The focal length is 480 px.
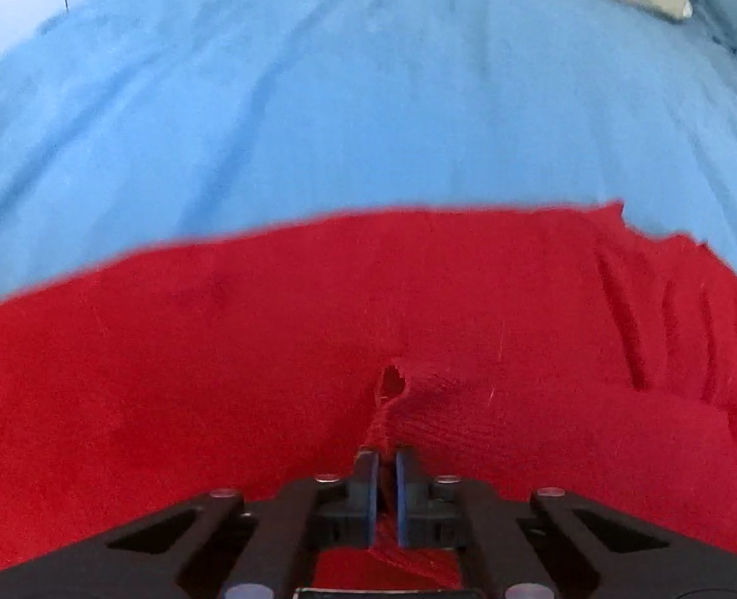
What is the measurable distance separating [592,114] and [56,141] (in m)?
0.404

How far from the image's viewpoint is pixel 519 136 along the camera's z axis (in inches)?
11.69

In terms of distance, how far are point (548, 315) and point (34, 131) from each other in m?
0.367

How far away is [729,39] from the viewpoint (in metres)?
0.686

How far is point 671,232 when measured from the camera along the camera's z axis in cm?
25.2

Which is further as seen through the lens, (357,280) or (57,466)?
(357,280)

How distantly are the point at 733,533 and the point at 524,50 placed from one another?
1.438 feet

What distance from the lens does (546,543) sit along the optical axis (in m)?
0.076

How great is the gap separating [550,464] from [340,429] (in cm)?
7.7

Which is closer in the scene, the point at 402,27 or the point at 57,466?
the point at 57,466

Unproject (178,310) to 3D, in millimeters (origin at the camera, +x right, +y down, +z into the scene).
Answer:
(-80, 3, 187)

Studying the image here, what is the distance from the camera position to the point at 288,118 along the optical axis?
0.285 meters

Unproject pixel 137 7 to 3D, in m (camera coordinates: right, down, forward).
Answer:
(-0.280, -0.357, 0.434)

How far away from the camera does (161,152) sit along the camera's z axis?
0.257 meters

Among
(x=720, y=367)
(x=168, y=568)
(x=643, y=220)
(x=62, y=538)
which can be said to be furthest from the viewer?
(x=643, y=220)

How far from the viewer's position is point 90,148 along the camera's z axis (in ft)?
0.850

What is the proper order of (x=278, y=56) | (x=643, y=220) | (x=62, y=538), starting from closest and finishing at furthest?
(x=62, y=538) → (x=643, y=220) → (x=278, y=56)

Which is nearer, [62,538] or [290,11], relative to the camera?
[62,538]

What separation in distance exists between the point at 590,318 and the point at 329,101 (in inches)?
8.65

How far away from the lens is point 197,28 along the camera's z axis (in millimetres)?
386

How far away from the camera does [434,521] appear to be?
0.092 metres

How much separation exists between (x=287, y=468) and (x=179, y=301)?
0.281 feet

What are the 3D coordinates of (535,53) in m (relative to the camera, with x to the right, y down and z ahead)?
(0.158, -0.249, 0.399)
